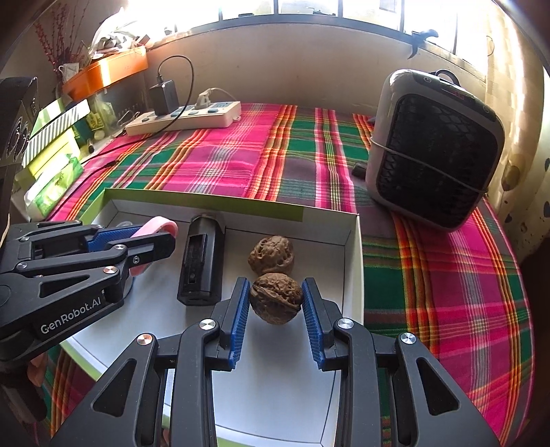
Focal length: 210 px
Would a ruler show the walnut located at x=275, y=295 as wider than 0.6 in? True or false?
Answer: True
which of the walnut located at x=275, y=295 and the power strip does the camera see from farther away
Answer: The power strip
